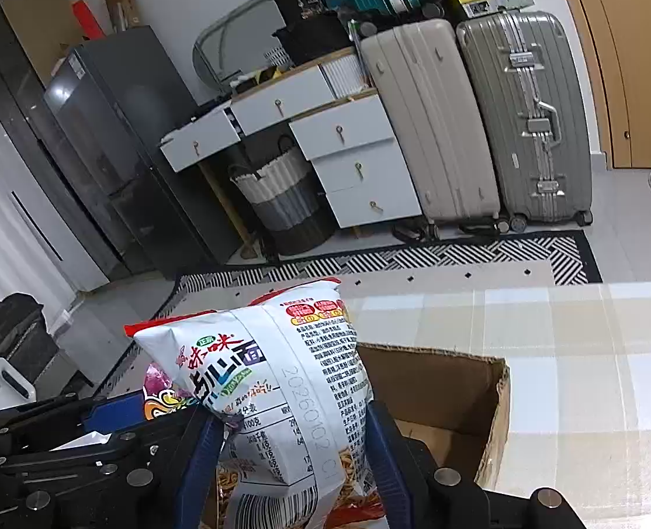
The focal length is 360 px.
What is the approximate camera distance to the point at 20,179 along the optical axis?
2257 mm

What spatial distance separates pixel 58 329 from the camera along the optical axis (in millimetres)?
2760

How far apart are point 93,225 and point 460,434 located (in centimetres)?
287.1

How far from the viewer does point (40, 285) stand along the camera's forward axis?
276.1 centimetres

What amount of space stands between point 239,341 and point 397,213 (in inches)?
57.14

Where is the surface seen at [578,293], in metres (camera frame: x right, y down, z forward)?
(0.294, 0.020, 0.341)

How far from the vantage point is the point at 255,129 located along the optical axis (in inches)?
56.73

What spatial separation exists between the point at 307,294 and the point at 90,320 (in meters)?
3.080

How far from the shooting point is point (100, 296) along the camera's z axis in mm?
2830

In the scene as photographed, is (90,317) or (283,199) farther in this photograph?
(90,317)

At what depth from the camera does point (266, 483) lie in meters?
0.095

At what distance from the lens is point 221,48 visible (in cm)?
165.7

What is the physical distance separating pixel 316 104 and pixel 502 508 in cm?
139.8

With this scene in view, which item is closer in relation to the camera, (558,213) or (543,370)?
(543,370)

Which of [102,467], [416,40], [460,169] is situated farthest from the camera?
[460,169]

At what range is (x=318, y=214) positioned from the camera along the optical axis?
1.746 meters

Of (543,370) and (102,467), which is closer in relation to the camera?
(102,467)

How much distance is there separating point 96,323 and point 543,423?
2917mm

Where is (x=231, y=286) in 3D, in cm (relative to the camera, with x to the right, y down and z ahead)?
(-48.7, 11.1, 182.9)

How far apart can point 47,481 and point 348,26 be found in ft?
4.658

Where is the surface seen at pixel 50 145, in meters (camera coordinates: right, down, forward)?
(-1.922, -0.960, 1.932)

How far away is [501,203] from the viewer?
132.3cm

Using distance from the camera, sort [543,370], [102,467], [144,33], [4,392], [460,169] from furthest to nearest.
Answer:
[144,33], [460,169], [4,392], [543,370], [102,467]
